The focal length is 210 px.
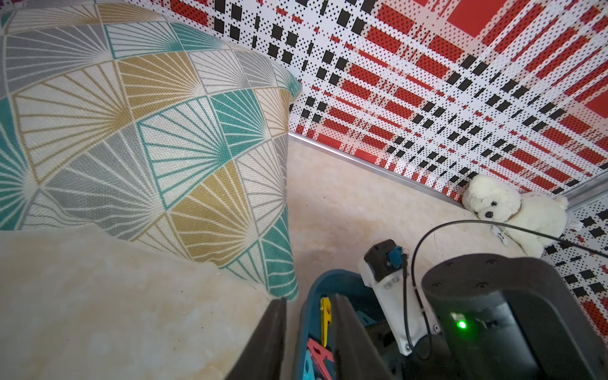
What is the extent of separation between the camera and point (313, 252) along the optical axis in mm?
366

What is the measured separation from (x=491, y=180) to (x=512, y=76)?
0.27 m

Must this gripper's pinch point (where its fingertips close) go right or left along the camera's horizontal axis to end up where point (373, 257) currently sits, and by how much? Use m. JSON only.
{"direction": "right", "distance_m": 0.074}

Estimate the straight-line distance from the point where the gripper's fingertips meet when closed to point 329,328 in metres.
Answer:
0.24

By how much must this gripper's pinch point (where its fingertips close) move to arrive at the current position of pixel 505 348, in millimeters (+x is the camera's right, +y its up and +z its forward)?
(109, -32, 22)

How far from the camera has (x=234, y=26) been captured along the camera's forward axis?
1.379ft

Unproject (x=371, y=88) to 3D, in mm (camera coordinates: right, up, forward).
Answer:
(147, 211, 487)

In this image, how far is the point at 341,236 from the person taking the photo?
1.338 ft

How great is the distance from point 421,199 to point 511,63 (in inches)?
12.49

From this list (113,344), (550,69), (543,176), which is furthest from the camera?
(543,176)

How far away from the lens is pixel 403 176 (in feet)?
2.12

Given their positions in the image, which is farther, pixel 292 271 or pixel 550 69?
pixel 550 69

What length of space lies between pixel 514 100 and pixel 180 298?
0.71 meters

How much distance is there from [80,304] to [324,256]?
0.999ft

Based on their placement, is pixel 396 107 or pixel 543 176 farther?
pixel 543 176

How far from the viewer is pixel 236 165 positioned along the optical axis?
0.21 m

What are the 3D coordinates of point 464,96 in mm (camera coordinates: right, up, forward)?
(351, 191, 476)

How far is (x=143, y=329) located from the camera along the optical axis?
23.1 cm

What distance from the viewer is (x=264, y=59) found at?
0.35m

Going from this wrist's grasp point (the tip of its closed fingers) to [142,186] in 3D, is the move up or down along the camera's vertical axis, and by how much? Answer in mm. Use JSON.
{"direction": "up", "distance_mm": 51}

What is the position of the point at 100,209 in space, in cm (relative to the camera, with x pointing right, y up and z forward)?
(-16.4, -1.6, 16.9)

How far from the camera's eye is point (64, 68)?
0.18 metres

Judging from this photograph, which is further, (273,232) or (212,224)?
(273,232)

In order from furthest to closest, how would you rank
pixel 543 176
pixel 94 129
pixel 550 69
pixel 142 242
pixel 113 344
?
pixel 543 176 > pixel 550 69 > pixel 113 344 > pixel 142 242 > pixel 94 129

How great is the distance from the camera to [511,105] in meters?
0.48

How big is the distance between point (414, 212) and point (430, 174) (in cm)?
19.0
